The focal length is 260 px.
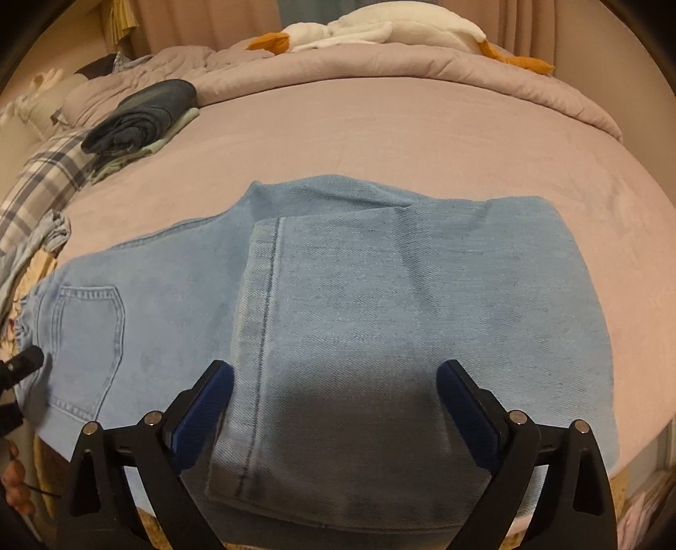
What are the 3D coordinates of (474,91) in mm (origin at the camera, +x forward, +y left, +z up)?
(358, -279, 404)

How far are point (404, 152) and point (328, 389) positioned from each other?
21.0 cm

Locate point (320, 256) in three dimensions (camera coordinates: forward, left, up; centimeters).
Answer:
(14.6, 0.9, 1.9)

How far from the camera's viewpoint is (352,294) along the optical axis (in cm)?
13.3

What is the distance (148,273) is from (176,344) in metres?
0.066

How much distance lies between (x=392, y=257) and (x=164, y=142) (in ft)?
1.557

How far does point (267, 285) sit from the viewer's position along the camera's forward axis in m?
0.140

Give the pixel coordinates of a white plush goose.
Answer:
[380,31]

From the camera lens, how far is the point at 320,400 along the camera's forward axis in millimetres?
106

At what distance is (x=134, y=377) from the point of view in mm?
116

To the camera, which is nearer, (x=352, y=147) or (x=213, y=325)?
(x=213, y=325)

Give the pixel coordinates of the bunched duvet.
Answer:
(422, 68)

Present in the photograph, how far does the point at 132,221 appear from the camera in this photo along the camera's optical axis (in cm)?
21.3

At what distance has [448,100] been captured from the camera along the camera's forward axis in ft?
1.013

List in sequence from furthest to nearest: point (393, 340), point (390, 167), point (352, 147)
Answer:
point (352, 147) → point (390, 167) → point (393, 340)

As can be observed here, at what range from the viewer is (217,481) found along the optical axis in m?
0.082

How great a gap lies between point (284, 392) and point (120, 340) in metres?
0.128

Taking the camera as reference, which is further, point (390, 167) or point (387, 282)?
point (390, 167)

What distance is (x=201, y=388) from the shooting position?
0.082 m
